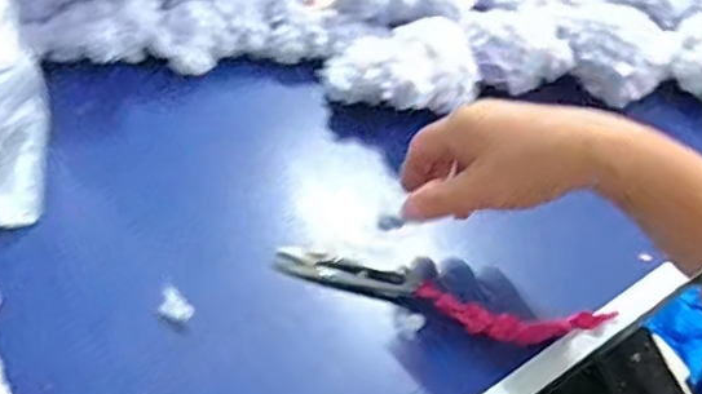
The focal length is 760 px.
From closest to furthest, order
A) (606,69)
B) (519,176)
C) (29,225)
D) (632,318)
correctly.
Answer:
(519,176)
(632,318)
(29,225)
(606,69)

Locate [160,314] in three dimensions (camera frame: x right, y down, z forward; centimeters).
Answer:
(-12.5, 7.7, 49.9)

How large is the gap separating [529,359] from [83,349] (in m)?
0.281

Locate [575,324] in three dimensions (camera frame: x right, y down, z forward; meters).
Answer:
(0.147, 0.084, 0.498)

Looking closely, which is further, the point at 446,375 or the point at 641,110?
the point at 641,110

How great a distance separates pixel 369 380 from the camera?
48.0cm

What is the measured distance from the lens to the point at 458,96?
62.5cm

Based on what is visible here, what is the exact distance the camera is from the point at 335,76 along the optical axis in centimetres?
65.0

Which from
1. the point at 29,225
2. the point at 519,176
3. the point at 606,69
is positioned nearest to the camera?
the point at 519,176

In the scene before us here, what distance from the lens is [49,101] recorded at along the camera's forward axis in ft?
2.160

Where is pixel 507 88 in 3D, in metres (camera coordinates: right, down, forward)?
(0.139, -0.097, 0.677)

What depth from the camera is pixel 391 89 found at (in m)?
0.617

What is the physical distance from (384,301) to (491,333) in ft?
0.236

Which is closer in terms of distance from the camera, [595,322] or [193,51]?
[595,322]

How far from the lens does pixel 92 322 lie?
491mm

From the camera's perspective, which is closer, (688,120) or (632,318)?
(632,318)

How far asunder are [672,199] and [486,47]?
0.288 metres

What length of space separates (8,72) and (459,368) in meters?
0.395

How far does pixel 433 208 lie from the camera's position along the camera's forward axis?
476mm

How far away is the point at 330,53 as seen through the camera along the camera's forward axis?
2.308 feet

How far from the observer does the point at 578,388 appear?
1.828ft

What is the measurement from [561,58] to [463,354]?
0.310 metres

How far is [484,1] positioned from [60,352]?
1.615 ft
